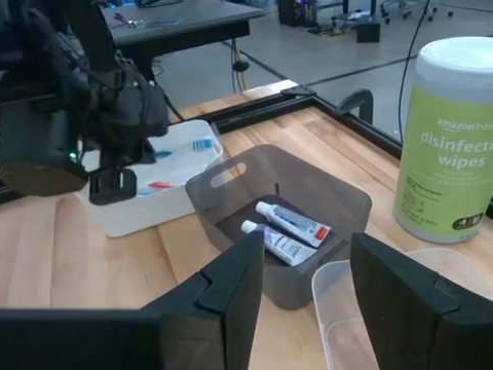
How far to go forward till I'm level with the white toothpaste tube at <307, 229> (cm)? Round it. 28 centimeters
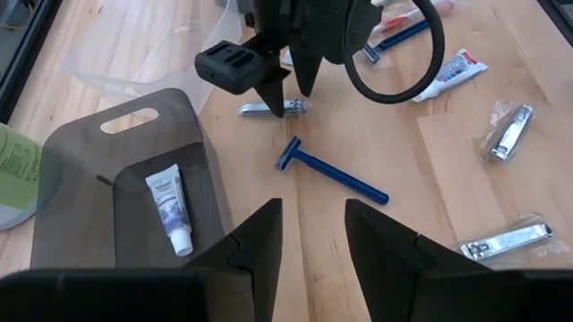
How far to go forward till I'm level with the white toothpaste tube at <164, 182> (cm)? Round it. 18 centimeters
